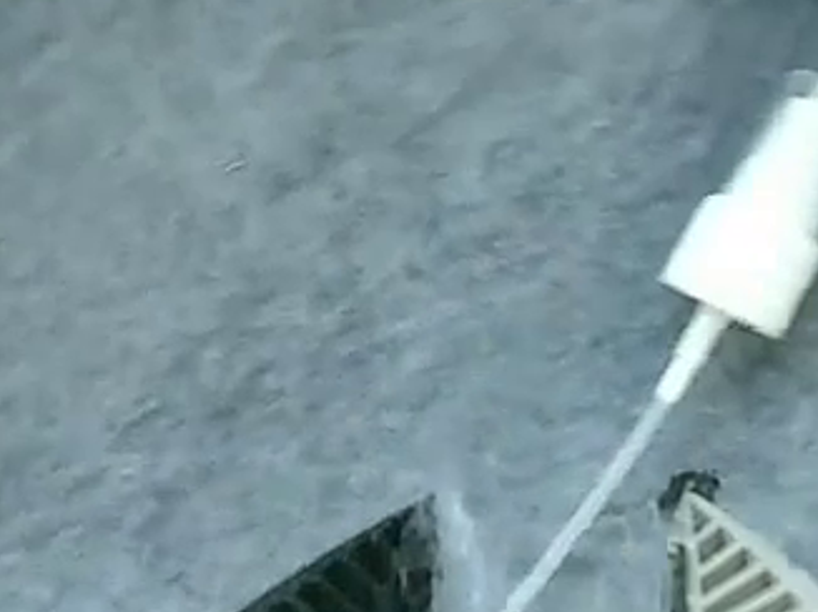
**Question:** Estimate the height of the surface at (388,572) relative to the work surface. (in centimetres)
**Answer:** 9.1

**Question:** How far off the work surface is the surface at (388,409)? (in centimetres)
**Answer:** 0.0

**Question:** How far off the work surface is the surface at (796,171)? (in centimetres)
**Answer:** 1.6

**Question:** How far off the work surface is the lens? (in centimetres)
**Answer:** 20.9

